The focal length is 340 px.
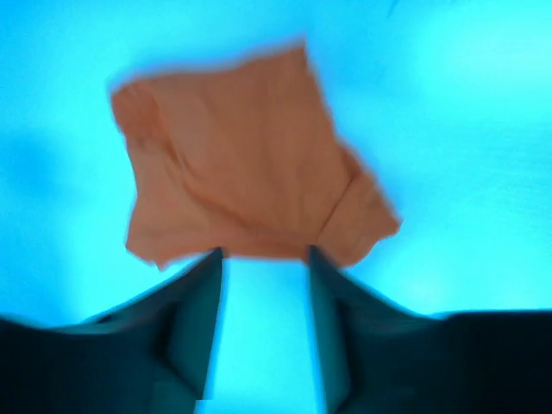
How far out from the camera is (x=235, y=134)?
0.311m

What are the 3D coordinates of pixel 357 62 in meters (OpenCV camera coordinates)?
(0.064, -0.117, 0.271)

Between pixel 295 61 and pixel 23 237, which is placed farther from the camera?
pixel 23 237

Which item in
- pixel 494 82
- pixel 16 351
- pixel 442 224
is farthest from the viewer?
pixel 442 224

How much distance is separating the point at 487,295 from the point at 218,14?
33.5cm

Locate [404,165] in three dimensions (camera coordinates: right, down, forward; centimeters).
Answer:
(10.2, -3.6, 27.5)

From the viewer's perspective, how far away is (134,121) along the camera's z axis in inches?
13.91

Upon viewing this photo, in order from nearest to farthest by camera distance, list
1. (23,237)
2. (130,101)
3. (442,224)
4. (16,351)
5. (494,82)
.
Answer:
(16,351) → (494,82) → (442,224) → (130,101) → (23,237)

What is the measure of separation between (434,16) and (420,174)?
115 millimetres

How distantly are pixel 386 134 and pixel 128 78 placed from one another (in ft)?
0.902

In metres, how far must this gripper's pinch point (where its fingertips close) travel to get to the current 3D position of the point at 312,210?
0.158

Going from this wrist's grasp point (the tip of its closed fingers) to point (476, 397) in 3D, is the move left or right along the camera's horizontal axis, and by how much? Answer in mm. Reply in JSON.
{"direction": "right", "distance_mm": 22}

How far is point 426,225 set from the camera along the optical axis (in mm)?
280

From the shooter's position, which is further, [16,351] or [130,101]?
[130,101]

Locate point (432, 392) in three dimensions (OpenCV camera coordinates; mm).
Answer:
(14, 17, 30)

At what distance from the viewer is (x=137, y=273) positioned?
0.435 meters

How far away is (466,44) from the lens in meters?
0.240

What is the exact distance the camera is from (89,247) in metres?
0.460

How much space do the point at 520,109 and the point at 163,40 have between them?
31.7cm

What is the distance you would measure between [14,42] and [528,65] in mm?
549

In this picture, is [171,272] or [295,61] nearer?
[295,61]

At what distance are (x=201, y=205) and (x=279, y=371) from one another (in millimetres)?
199

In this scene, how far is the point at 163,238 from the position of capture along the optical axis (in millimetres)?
361

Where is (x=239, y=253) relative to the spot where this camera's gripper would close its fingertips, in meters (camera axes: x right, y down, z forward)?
(-0.033, 0.024, 0.188)

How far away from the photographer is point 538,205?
0.245m

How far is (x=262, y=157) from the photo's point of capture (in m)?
0.307

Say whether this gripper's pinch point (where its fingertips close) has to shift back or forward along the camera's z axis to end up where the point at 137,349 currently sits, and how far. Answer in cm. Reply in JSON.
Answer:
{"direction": "back", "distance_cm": 10.4}
